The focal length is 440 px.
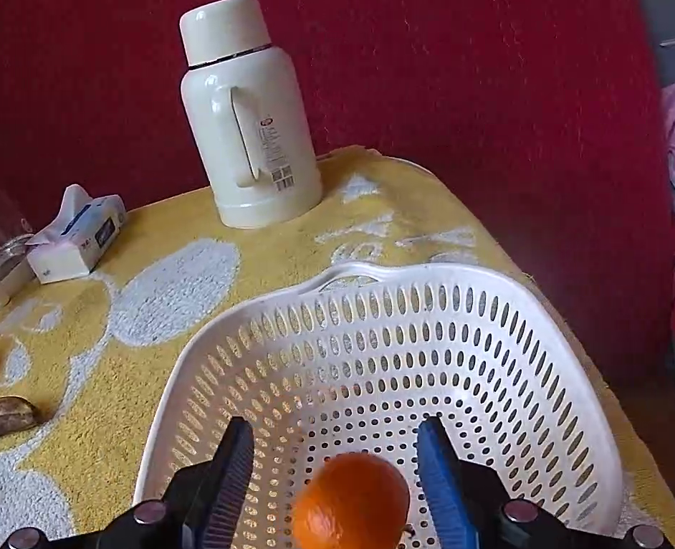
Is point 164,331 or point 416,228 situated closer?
point 164,331

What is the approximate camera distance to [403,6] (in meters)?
0.762

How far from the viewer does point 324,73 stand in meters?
0.806

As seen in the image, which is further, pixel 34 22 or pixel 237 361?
pixel 34 22

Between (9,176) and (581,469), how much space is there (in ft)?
3.882

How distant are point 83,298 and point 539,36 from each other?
0.941 m

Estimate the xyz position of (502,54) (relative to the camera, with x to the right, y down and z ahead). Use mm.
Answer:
(336, -460, 782)

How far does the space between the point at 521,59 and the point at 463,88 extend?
0.489ft

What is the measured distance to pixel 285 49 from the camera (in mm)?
790

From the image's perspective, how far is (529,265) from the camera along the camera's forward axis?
902 millimetres

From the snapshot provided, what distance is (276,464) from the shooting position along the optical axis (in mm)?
207

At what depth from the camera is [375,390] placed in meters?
0.229

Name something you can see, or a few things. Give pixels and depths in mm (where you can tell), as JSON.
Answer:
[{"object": "white basket", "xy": [573, 401], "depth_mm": 140}, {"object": "smaller orange", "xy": [351, 510]}]

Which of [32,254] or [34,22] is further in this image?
[34,22]

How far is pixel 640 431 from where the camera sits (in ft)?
2.780

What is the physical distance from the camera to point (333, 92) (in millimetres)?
817

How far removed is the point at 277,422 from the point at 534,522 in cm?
17.3

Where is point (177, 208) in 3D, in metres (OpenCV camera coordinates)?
(-0.209, -0.090, 0.550)
